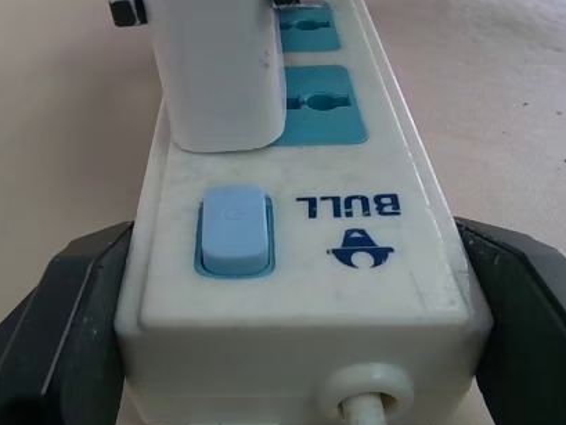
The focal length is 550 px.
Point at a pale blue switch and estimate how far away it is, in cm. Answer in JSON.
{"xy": [234, 236], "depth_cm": 8.7}
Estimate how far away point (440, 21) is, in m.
0.23
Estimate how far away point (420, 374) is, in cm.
8.5
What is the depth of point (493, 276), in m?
0.08
